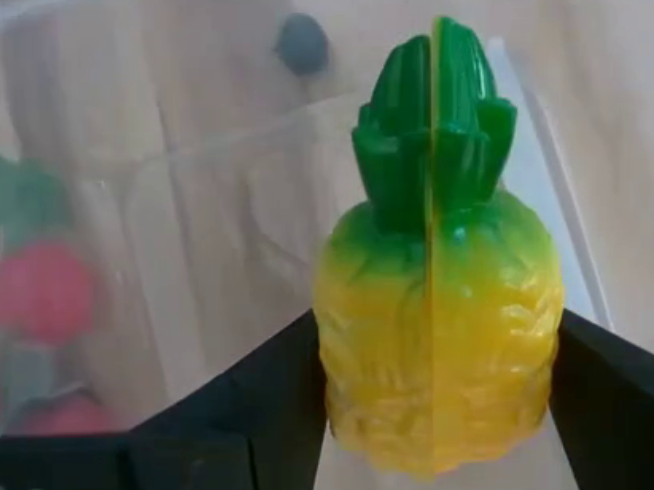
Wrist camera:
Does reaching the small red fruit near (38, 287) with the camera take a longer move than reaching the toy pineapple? Yes
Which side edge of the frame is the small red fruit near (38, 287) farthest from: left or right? Right
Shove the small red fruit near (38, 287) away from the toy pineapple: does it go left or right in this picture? Left
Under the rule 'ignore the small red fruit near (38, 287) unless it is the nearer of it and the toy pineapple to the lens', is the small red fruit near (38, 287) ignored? Yes
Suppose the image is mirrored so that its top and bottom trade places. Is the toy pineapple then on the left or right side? Right
